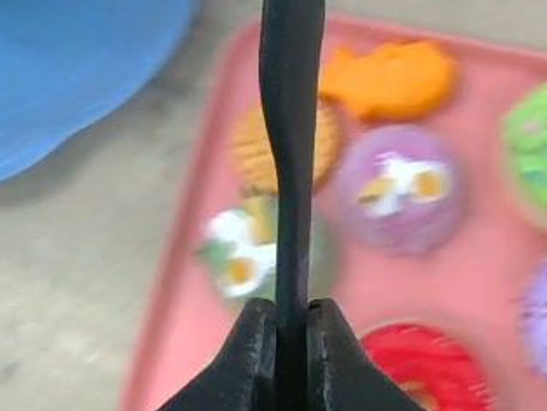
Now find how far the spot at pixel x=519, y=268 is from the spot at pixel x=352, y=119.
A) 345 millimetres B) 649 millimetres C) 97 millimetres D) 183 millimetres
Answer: C
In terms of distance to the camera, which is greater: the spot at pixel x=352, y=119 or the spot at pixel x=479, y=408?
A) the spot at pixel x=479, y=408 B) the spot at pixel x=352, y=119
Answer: B
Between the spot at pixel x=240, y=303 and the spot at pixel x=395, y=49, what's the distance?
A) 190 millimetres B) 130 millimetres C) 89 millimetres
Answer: B
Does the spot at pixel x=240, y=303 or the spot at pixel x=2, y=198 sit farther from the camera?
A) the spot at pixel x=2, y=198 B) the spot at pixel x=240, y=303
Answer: A
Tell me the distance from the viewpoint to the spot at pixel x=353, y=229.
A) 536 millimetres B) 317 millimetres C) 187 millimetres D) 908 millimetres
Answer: B
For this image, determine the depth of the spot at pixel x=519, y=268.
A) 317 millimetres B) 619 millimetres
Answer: A
